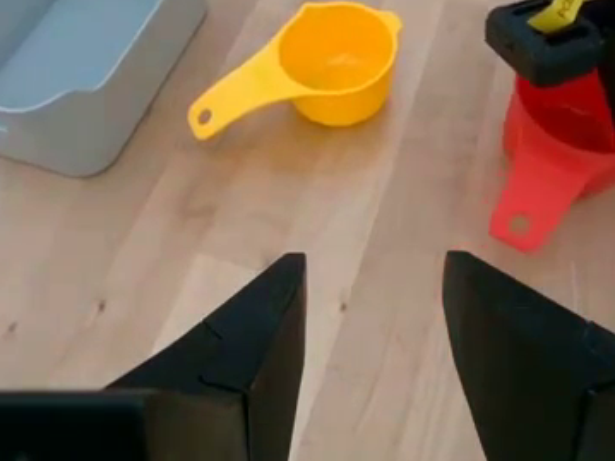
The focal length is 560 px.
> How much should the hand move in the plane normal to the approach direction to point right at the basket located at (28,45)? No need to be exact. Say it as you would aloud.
left by twenty-four centimetres, up by one centimetre
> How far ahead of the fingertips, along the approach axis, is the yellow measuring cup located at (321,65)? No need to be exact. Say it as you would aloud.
thirty centimetres
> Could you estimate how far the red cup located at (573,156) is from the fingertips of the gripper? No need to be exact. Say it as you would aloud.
twenty-one centimetres
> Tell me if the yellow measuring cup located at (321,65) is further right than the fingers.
no
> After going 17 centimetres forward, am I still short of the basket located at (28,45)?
yes
